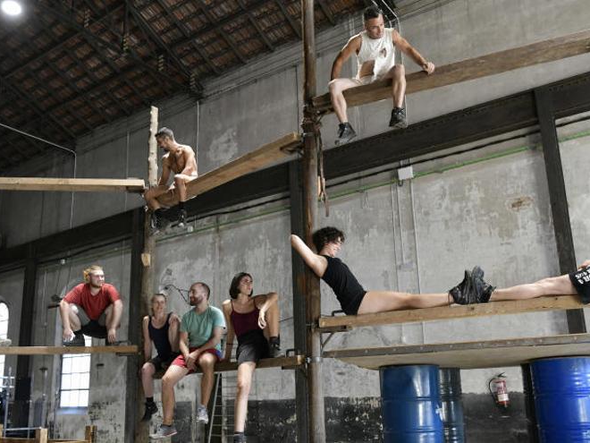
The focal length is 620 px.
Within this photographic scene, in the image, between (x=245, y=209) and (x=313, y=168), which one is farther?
(x=245, y=209)

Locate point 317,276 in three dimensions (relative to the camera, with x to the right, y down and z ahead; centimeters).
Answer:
(20, 48, 531)

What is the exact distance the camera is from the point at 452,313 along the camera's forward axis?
4556mm

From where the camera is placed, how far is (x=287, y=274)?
11132 mm

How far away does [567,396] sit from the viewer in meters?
5.23

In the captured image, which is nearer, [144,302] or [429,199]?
[144,302]

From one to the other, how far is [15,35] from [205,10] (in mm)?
4658

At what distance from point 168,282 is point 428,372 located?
8534 mm

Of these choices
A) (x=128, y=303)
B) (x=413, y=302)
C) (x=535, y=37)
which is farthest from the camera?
(x=128, y=303)

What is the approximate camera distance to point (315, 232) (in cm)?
546

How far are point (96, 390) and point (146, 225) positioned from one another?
25.1 feet

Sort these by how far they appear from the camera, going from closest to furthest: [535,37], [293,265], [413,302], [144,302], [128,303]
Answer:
[413,302] < [144,302] < [535,37] < [293,265] < [128,303]

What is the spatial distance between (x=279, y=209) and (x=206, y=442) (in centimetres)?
442

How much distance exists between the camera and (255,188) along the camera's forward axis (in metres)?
11.7

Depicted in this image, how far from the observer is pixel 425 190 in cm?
976

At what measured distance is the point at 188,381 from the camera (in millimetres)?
12082

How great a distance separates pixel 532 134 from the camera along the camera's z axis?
355 inches

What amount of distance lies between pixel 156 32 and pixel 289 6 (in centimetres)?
295

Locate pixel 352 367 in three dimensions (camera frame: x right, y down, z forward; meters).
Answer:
(0.92, 2.34, 9.92)

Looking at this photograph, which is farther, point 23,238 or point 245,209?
point 23,238

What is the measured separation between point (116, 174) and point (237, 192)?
171 inches

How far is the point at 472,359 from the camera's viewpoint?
585 cm

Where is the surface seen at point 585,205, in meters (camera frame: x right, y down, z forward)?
(3.91, -0.22, 8.40)
